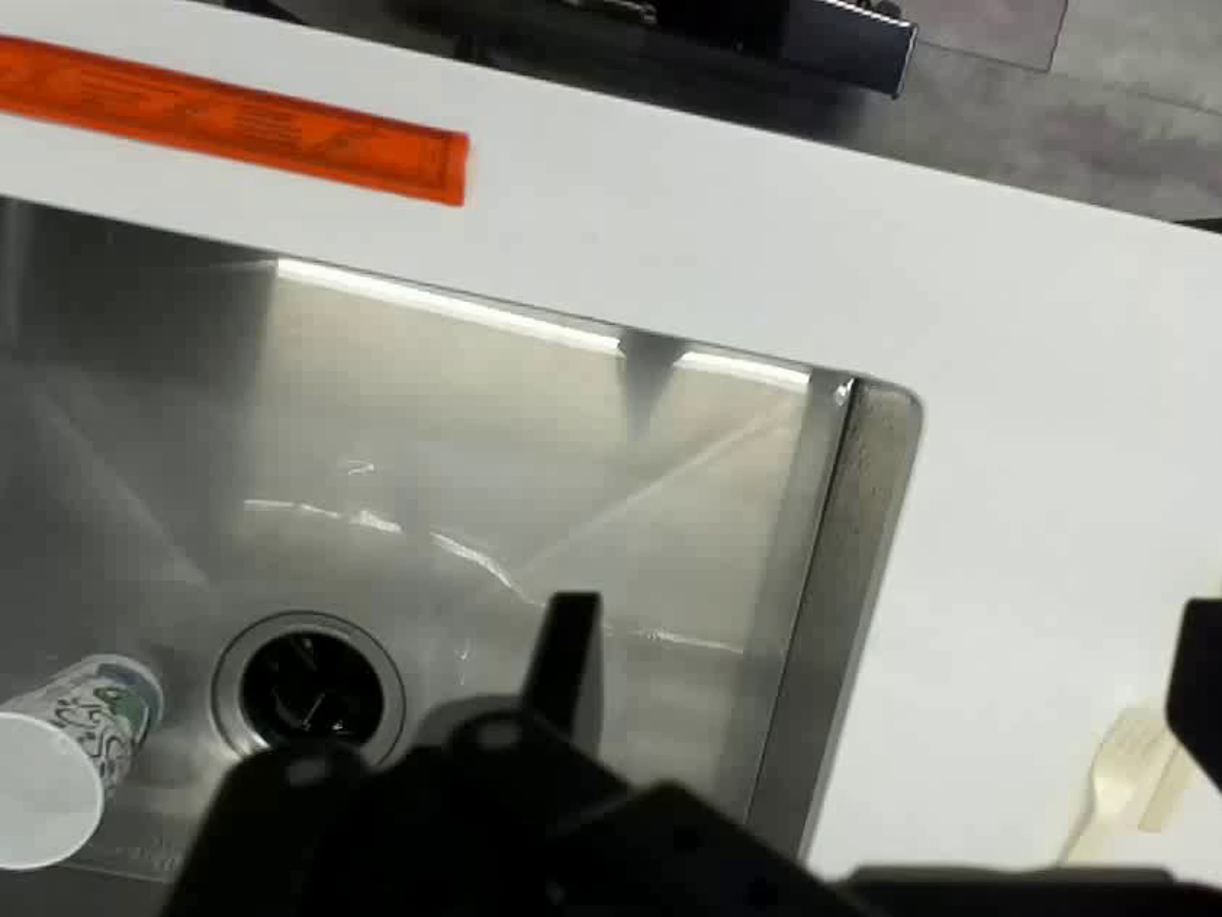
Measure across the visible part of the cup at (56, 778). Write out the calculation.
Actual span ≈ 8.1 cm
Edge pixels: (16, 697), (87, 840)
Span in the image = sqrt((87 - 16)^2 + (840 - 697)^2) = 160 px
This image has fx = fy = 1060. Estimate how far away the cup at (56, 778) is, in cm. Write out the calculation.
Distance = focal length * actual span / span in the image = 1060 * 8.1 / 160 = 53.7 cm
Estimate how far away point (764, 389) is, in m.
0.596
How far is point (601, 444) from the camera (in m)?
0.600
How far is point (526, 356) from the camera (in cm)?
58.6
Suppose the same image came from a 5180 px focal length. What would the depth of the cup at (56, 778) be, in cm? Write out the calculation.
Distance = focal length * actual span / span in the image = 5180 * 8.1 / 160 = 262.2 cm
